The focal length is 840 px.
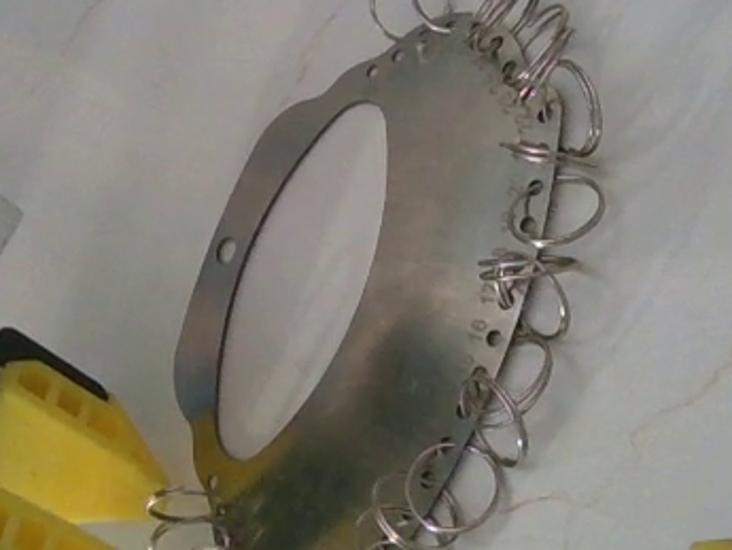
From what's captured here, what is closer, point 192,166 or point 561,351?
point 561,351

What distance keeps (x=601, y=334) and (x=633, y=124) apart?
0.164ft

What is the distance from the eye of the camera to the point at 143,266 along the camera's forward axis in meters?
0.30

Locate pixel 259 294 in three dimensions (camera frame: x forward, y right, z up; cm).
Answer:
(26.2, -3.4, -0.6)

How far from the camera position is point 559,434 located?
0.627ft

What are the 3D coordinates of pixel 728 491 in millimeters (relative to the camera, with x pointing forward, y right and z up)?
(167, 71, -42)

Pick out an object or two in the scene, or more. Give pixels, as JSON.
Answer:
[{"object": "keyring", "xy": [506, 275]}]

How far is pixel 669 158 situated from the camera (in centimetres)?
19.1

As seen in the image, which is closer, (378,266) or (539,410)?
(539,410)

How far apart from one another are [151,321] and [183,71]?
10.0cm

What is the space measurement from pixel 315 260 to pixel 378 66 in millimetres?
62

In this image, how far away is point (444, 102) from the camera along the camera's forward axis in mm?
235

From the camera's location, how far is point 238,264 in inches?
10.70

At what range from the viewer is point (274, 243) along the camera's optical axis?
0.26 meters

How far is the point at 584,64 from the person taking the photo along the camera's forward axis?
8.29 inches

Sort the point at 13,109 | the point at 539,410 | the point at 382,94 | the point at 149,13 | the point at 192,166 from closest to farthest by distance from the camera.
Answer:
the point at 539,410 → the point at 382,94 → the point at 192,166 → the point at 149,13 → the point at 13,109

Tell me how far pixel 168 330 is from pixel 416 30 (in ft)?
0.42

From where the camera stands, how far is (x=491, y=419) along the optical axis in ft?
0.66
